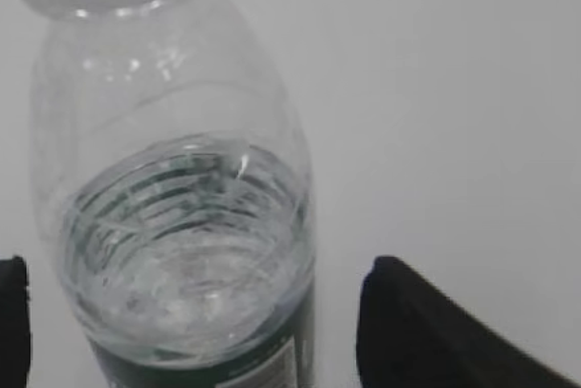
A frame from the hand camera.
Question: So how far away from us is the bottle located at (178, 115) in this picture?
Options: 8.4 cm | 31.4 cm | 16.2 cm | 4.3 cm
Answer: 31.4 cm

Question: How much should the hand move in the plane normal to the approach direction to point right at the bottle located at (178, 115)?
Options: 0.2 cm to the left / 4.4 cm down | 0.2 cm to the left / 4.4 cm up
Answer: 0.2 cm to the left / 4.4 cm down

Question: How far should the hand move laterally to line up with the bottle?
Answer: 0.2 cm to the left.

